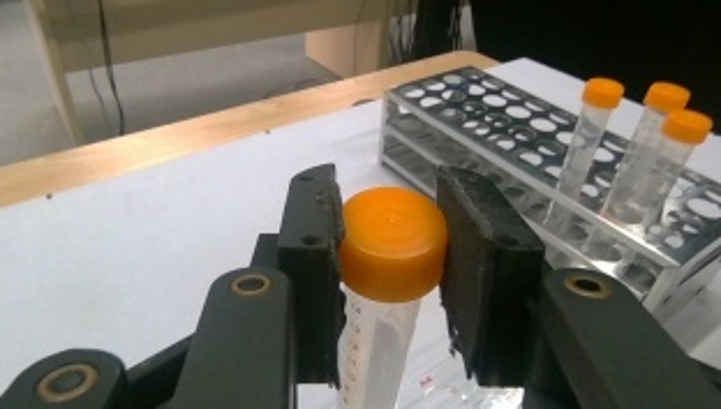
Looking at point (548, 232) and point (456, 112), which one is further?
point (456, 112)

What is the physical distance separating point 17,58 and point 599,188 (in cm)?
282.0

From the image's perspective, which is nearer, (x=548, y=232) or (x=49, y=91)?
(x=548, y=232)

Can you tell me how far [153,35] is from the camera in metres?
1.487

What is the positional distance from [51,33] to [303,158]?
1264 millimetres

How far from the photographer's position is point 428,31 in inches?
62.21

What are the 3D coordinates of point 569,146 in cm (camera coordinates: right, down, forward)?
(14.4, -4.0, 35.3)

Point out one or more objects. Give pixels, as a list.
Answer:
- clear tube (377,329)

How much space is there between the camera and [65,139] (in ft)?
5.813

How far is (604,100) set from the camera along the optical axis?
29.9 cm

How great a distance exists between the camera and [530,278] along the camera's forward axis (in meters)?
0.079

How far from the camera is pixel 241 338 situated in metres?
0.061

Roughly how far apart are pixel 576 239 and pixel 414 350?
12.1 cm

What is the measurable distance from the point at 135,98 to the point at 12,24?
1453mm

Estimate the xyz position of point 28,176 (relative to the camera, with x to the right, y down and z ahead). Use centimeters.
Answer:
(-30.0, -2.5, 43.7)

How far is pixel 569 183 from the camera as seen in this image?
0.317 metres

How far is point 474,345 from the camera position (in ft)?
0.276
